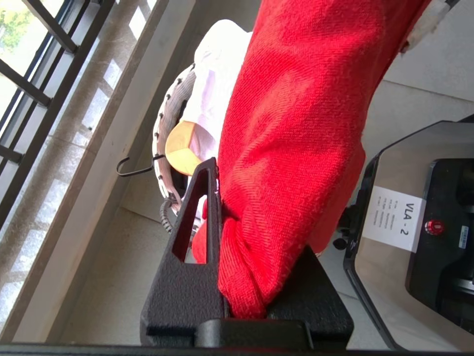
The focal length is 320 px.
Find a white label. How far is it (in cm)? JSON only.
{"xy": [394, 218], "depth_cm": 62.6}
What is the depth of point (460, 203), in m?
0.62
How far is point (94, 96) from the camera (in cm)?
76.0
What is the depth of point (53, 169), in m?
0.73
